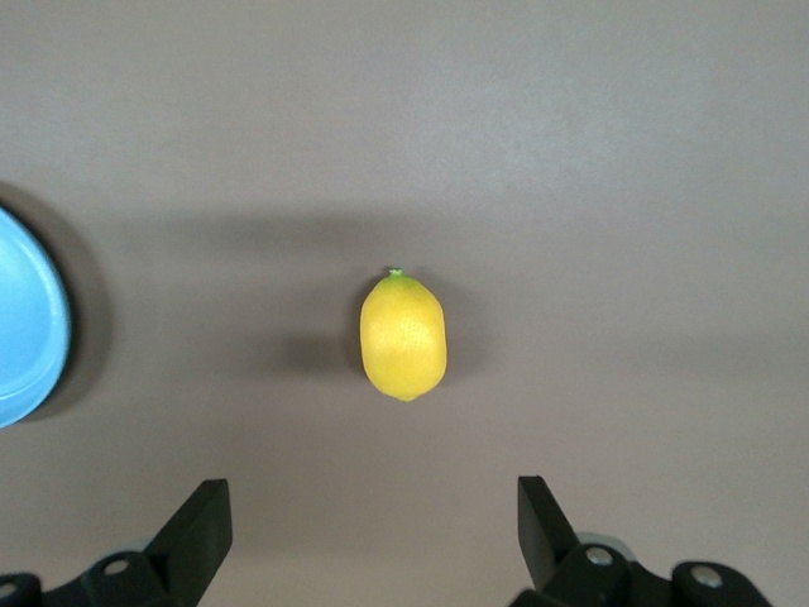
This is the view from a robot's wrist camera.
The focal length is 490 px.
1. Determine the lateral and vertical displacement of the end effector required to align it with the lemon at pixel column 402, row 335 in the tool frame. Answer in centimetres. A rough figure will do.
right: 1 / up: 2
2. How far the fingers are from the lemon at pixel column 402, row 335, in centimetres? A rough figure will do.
16
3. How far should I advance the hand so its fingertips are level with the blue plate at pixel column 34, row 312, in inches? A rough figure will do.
8
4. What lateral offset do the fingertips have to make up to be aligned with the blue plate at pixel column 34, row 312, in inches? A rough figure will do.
left: 11
